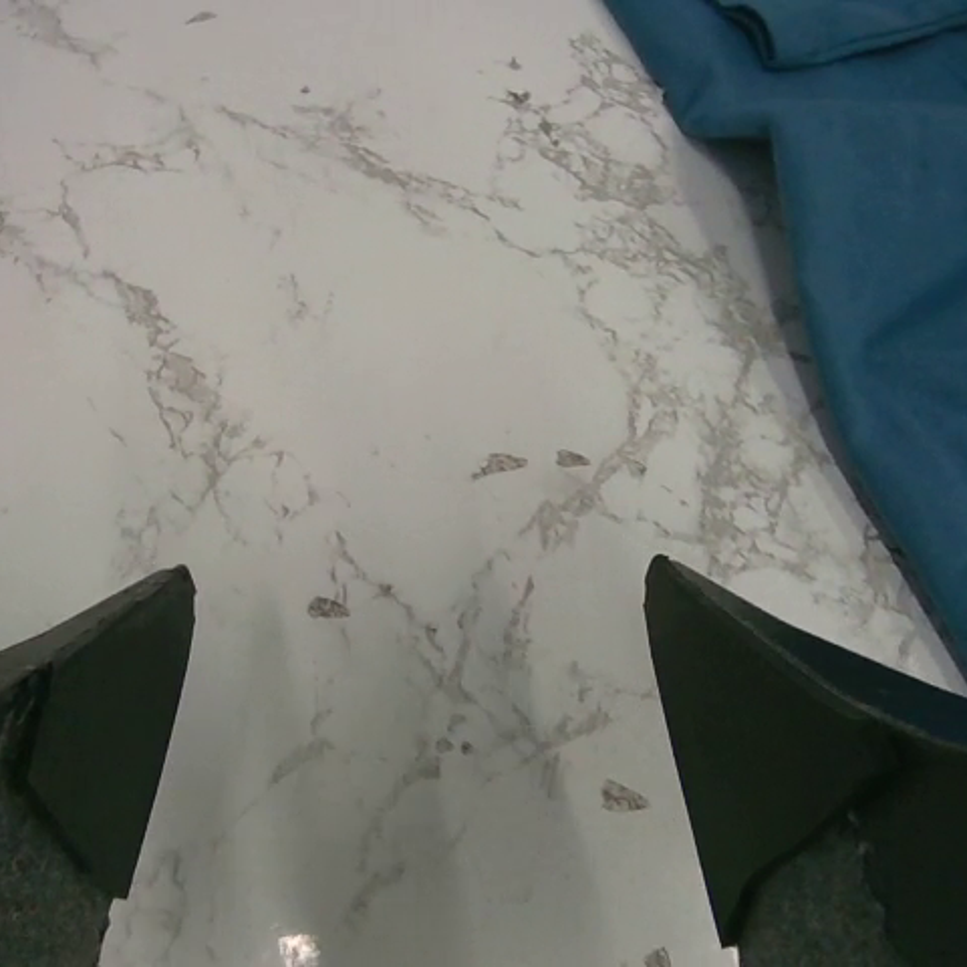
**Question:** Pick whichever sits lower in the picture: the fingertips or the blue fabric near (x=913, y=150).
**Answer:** the fingertips

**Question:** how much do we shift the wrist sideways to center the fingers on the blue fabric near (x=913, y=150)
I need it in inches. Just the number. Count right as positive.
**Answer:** +6.0

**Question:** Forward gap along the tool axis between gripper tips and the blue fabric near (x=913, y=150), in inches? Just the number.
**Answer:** 6.0

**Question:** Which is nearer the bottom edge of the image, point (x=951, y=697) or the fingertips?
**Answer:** point (x=951, y=697)

